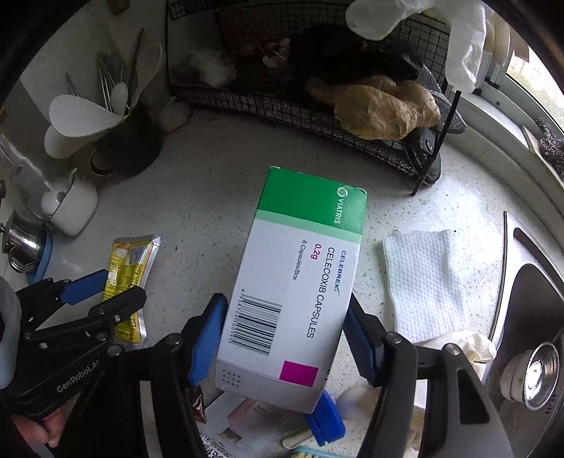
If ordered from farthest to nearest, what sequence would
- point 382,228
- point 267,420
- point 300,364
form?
1. point 382,228
2. point 267,420
3. point 300,364

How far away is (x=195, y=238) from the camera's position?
0.18 m

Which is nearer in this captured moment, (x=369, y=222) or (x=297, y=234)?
(x=297, y=234)

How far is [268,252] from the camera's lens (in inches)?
3.89

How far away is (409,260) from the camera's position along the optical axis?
0.528 ft

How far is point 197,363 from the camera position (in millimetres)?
64

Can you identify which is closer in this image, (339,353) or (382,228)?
(339,353)

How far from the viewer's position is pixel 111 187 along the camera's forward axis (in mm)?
227

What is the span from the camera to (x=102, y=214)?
21.1cm

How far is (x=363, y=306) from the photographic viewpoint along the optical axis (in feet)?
0.50

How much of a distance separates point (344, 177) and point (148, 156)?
0.24m

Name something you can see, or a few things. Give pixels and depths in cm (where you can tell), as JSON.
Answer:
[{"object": "black wire rack", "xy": [282, 106]}, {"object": "paper towel", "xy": [423, 275], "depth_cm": 15.4}, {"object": "steel sink", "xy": [529, 317]}]

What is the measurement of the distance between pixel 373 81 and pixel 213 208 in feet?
0.63

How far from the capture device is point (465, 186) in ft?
0.60

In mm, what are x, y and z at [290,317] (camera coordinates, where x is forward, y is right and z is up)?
(92, 3, -35)

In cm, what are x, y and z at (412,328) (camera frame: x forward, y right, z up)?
(13.9, 10.3, -7.1)

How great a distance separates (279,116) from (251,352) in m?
0.24

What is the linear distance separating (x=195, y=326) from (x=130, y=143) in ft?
0.79
